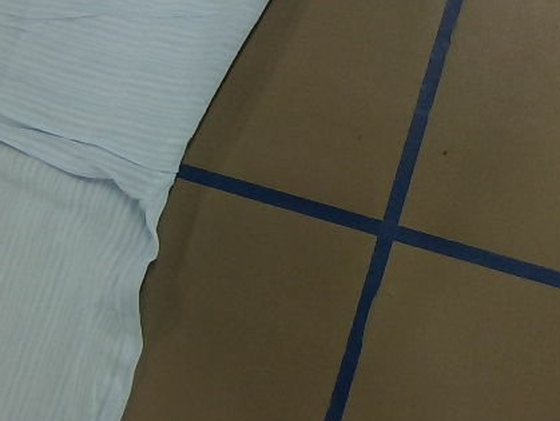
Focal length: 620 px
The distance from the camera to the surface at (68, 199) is 16.0 inches.
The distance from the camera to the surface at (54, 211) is 16.1 inches.
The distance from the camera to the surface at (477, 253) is 14.9 inches.
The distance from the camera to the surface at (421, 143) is 15.1 inches.
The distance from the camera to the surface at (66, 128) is 16.1 inches.
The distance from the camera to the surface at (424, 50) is 15.2 inches.
